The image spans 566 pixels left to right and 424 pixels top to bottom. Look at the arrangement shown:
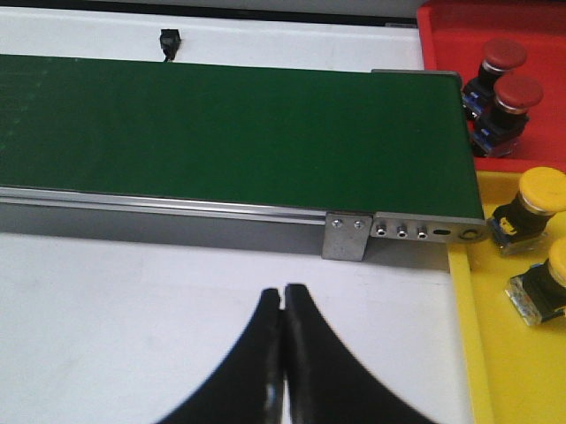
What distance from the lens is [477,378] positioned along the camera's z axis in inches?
11.19

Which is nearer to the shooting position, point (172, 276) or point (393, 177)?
point (393, 177)

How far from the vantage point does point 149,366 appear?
0.318 m

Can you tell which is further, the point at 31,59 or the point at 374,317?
the point at 31,59

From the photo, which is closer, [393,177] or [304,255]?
[393,177]

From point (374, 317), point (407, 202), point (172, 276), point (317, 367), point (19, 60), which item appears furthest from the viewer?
point (19, 60)

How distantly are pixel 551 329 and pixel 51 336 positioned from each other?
1.225 feet

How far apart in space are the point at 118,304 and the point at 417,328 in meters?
0.232

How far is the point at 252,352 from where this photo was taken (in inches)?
3.17

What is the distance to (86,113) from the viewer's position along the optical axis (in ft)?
1.199

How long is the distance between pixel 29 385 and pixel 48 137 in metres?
0.187

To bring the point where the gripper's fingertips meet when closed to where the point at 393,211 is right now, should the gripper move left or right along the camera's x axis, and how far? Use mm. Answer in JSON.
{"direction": "right", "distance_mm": 76}

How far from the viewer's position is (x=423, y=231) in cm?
30.7

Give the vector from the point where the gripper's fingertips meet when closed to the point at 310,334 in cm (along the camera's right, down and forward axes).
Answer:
(0.3, -0.6, -3.0)

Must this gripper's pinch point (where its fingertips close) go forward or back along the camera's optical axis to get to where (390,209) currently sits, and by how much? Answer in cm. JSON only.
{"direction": "forward", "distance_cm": 19.0}

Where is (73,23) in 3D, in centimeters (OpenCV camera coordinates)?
(-26.1, -22.6, 55.5)

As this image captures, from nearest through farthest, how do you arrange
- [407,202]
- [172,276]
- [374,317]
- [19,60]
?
[407,202]
[374,317]
[172,276]
[19,60]

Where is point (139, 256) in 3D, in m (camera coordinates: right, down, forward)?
(-0.119, 0.046, 0.368)

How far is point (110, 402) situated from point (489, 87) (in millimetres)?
410

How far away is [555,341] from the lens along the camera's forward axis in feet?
1.050

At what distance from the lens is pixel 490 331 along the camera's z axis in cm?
32.6

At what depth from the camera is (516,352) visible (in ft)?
1.040

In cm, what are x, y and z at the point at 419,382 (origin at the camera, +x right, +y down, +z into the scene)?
(9.8, 12.7, 30.8)

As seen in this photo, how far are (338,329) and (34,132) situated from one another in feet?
0.942

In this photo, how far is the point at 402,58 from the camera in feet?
1.653

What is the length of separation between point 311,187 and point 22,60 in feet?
0.992

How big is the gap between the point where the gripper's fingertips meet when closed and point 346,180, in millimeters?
216
